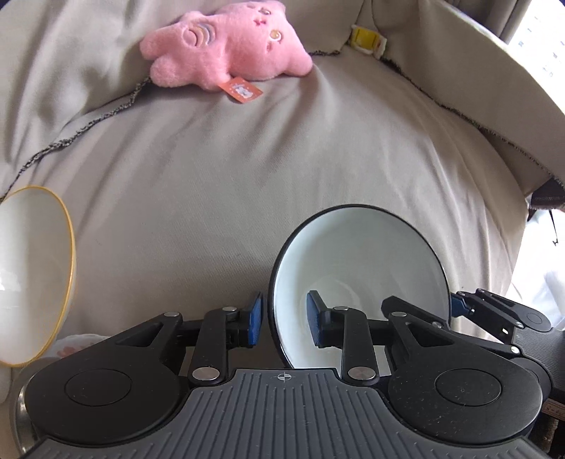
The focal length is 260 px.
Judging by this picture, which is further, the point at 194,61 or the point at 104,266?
the point at 194,61

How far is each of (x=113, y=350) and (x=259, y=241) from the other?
0.179 metres

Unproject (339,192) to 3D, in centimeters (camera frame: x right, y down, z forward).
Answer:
(5.9, -4.2, 27.5)

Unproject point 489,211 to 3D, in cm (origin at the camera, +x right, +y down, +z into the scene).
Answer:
(32.7, -3.3, 32.7)

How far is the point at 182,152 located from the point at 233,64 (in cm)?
14.9

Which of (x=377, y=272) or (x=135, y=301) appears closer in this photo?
(x=377, y=272)

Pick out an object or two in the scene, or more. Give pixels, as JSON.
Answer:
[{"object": "yellow-rimmed bowl", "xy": [35, 275]}]

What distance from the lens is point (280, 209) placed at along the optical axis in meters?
0.253

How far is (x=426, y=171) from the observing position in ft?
1.048

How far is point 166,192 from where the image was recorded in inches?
9.48

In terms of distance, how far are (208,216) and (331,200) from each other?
0.124 metres

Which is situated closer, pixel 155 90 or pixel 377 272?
pixel 377 272

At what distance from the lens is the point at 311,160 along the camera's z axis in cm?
28.4

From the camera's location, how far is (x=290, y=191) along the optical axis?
26.3cm

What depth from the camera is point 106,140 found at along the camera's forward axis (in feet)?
0.844

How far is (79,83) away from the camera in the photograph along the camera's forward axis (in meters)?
0.226

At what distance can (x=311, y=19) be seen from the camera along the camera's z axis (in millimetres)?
395

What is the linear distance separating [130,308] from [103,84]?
29.8cm
